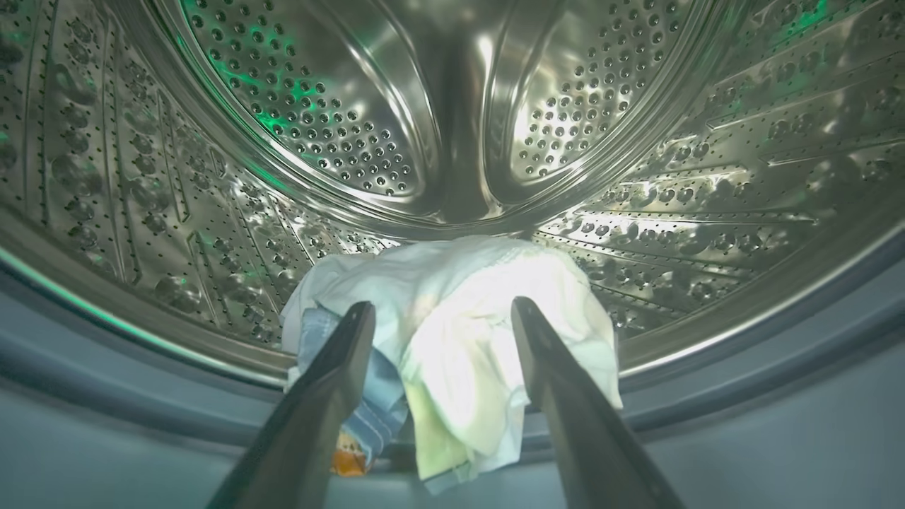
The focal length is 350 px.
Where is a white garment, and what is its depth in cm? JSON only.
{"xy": [428, 274], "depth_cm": 14.1}
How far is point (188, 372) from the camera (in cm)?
12.9
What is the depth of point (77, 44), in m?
0.23
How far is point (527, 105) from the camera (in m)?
0.36
